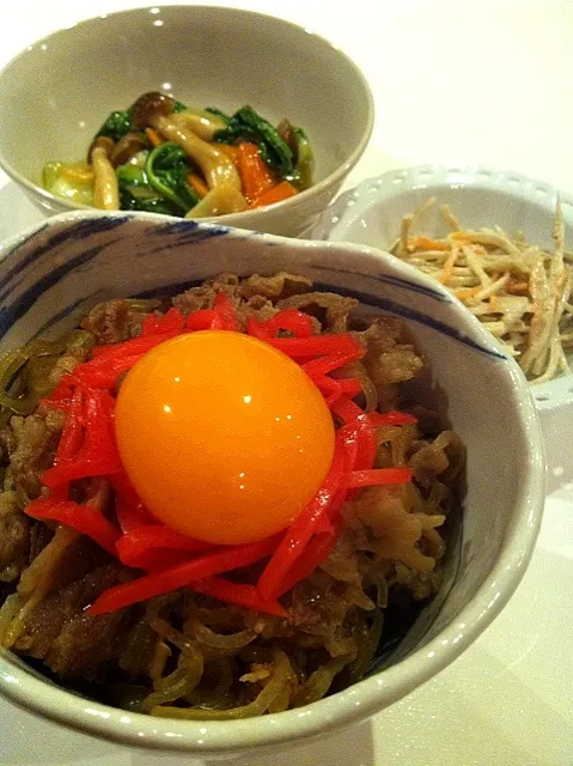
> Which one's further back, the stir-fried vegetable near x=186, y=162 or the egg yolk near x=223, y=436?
the stir-fried vegetable
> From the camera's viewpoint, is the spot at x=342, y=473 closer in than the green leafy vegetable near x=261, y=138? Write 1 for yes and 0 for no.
1
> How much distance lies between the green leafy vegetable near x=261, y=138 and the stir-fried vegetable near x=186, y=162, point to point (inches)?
1.0 inches
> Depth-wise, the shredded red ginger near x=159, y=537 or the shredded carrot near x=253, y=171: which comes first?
the shredded red ginger
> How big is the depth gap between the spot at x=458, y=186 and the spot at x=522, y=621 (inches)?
3.3 inches
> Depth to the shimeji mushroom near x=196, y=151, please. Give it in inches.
13.4 inches
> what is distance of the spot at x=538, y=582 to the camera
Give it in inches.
10.3 inches
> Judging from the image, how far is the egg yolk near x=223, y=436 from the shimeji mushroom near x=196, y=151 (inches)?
6.0 inches
